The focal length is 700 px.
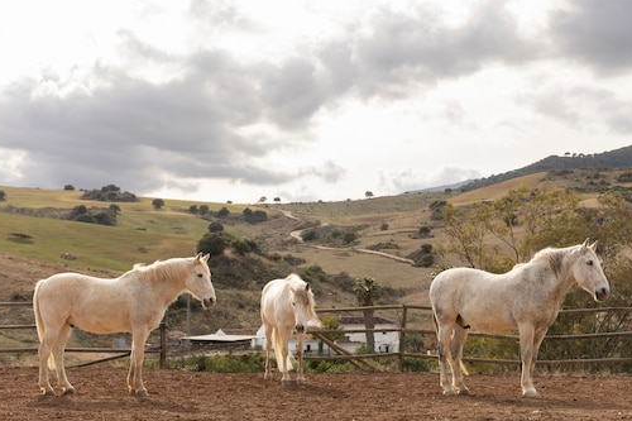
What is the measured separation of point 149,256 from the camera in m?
62.8

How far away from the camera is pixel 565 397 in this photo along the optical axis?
35.5 ft

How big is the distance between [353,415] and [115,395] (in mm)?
3988

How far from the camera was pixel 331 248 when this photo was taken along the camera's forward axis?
3113 inches

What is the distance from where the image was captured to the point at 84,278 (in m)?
10.6

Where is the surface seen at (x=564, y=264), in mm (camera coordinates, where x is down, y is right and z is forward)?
(828, 3782, 10607)

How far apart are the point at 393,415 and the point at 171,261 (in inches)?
169

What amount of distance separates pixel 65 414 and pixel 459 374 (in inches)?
233

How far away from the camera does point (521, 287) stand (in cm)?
1060

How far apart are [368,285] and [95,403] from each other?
25275 millimetres

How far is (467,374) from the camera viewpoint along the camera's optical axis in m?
13.3

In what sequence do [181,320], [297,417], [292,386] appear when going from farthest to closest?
[181,320]
[292,386]
[297,417]

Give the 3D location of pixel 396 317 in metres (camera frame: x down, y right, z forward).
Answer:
(7.51, 5.61, 48.88)

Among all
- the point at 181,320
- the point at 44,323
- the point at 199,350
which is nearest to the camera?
the point at 44,323

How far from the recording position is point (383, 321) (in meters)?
44.3

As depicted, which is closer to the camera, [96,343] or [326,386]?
[326,386]

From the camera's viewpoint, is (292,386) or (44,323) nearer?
(44,323)

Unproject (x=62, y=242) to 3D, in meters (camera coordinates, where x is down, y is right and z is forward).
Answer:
(2.83, -22.65, 62.74)

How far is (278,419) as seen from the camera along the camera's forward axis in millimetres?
8509

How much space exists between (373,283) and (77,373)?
71.2ft

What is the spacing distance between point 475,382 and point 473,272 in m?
2.78

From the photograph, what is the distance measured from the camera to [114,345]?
1331 inches
